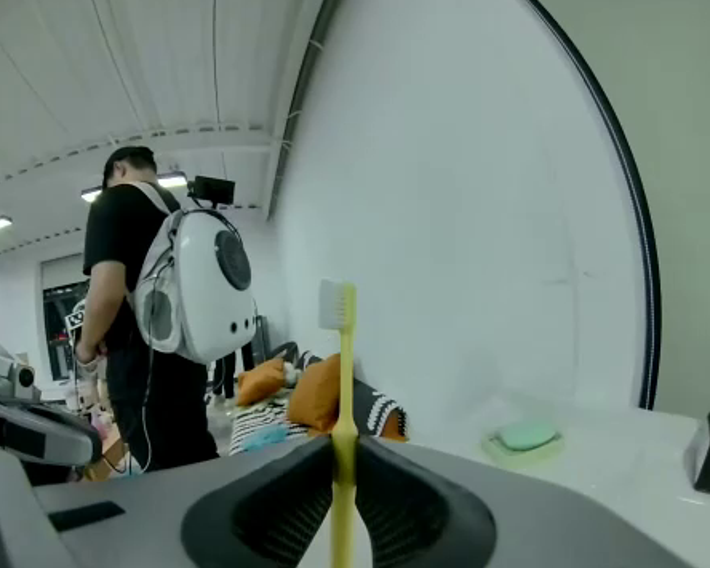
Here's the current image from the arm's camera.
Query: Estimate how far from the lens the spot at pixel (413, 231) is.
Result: 68.6 cm
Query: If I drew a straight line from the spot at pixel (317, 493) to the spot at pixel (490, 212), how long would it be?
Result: 52.6 cm
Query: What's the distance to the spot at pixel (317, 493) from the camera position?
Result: 8.0 cm
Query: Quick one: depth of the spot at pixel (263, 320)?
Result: 350.9 cm
